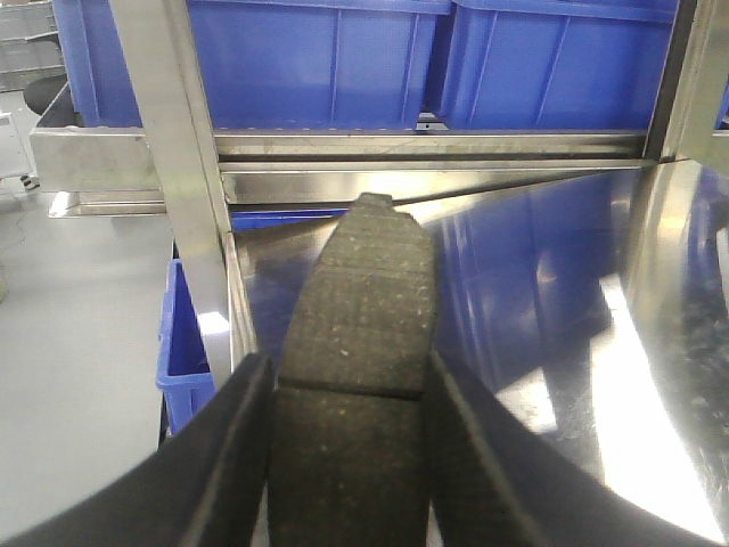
Prompt: From the camera, how far is the low blue bin at (188, 354)? No need to be exact.
Response: ~0.96 m

Prompt: distance from camera to point (319, 163)? No need to be exact.
Response: ~0.66 m

Prompt: whether point (498, 443) is farther from the viewer than point (109, 259)
Return a boolean.
Response: False

Prompt: Estimate how far from the lens point (572, 228) is. No need to be exact.
Response: ~0.61 m

Prompt: Give me the range from the camera to point (412, 380). No need to be exact.
Response: ~0.12 m

Prompt: Estimate the distance from the camera to point (533, 386). No need to be exact.
Response: ~0.42 m

